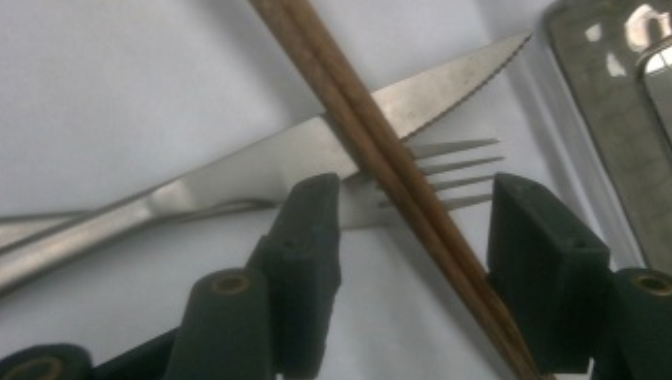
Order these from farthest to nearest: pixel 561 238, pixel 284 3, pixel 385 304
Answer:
1. pixel 385 304
2. pixel 284 3
3. pixel 561 238

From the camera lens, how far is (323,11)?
152mm

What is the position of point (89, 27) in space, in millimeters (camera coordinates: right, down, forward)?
(-73, -49, 139)

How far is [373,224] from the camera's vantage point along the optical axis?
144mm

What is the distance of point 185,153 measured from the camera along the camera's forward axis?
0.460ft

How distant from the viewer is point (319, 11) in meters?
0.151

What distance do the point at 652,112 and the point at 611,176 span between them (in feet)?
0.107

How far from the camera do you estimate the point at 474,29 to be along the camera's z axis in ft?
0.525

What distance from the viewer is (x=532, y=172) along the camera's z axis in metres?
0.158

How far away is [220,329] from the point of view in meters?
0.061

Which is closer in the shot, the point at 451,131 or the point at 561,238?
the point at 561,238

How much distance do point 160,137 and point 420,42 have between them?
0.302 ft

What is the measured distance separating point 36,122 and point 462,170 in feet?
0.429

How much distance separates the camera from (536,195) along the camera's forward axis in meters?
0.086

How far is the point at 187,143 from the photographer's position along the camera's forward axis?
14.1 cm

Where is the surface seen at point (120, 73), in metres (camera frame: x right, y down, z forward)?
(-0.064, -0.035, 0.140)

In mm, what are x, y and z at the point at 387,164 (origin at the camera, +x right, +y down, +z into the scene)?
(16, -8, 132)

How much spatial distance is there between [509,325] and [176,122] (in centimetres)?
12.0

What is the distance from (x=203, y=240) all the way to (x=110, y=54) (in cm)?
6.3

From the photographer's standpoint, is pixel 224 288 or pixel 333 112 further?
pixel 333 112

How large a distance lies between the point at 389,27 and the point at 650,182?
10.4cm

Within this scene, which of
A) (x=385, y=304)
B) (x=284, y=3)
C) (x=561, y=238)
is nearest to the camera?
(x=561, y=238)

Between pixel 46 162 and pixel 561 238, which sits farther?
pixel 46 162
